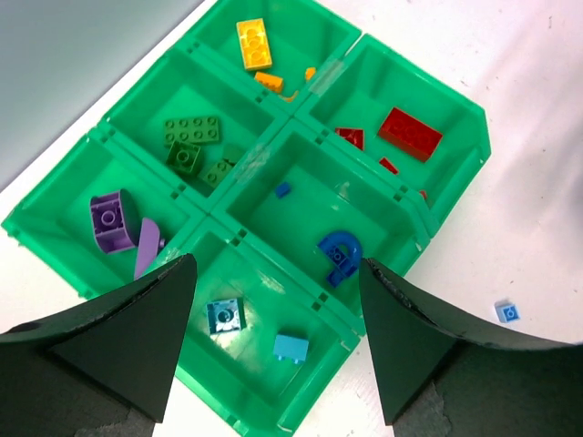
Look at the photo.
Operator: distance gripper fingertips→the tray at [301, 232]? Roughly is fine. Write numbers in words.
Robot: twenty-four centimetres
